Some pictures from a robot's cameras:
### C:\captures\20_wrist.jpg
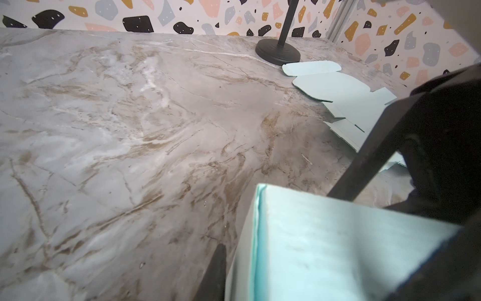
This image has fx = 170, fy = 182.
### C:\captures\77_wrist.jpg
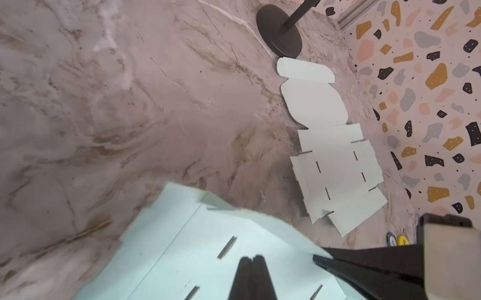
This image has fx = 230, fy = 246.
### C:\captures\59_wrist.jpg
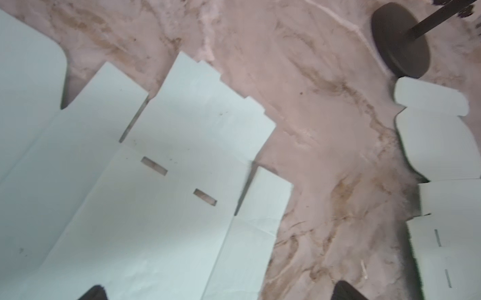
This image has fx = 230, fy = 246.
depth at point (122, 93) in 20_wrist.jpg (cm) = 23.5
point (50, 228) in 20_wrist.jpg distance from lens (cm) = 12.9
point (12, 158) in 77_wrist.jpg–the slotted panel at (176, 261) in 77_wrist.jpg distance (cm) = 14.9
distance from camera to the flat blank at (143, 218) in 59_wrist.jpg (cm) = 15.2
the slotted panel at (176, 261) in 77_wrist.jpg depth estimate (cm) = 16.9
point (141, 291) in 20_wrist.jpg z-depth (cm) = 11.8
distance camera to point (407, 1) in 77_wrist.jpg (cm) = 60.0
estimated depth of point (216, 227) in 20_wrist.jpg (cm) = 15.2
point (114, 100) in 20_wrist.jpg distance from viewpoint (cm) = 22.4
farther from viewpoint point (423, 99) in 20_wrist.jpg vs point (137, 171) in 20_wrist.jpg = point (137, 171) in 20_wrist.jpg
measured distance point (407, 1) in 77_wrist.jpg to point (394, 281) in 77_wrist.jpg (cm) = 73.7
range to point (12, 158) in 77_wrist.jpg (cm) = 18.8
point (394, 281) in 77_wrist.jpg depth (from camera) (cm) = 15.9
